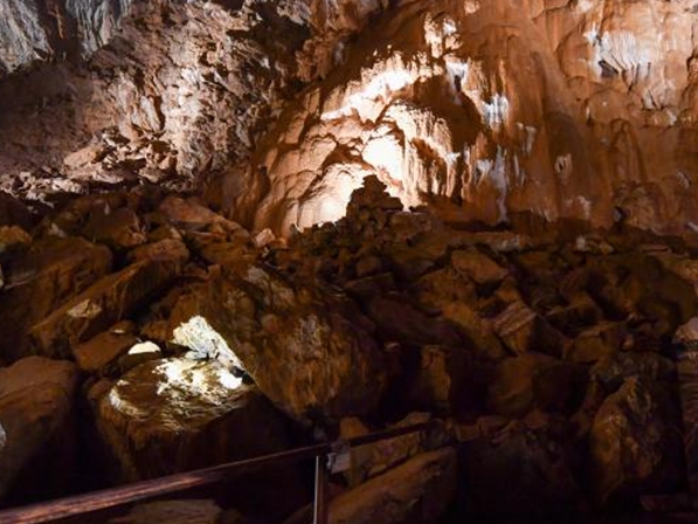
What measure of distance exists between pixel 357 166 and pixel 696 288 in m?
6.65

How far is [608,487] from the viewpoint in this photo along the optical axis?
5610 millimetres

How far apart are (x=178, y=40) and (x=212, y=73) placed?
1.05 m

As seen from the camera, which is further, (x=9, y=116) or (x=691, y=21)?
(x=9, y=116)

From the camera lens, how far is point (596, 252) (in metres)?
11.0

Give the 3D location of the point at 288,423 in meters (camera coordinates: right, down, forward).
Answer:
(-0.67, 1.84, 7.20)

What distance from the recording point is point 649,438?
5.78m

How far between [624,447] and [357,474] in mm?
2506

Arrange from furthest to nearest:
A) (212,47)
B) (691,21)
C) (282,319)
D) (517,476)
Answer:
(212,47), (691,21), (282,319), (517,476)

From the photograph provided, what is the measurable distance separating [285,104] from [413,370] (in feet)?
32.8

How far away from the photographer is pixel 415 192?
41.4 ft

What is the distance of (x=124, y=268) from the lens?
1026cm

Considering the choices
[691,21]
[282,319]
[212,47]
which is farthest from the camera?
[212,47]

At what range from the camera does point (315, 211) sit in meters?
13.0

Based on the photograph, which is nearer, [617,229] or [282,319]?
[282,319]

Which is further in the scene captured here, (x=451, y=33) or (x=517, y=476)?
(x=451, y=33)

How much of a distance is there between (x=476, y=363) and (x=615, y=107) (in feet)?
22.1

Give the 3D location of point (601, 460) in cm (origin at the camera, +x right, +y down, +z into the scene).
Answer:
(239, 187, 575)

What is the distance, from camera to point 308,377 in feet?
22.7

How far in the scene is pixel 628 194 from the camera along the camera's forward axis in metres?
11.5

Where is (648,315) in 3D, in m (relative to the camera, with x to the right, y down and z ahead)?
(4.70, 0.84, 9.59)

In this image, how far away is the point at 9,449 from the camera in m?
6.44

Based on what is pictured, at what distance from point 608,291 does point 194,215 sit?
344 inches
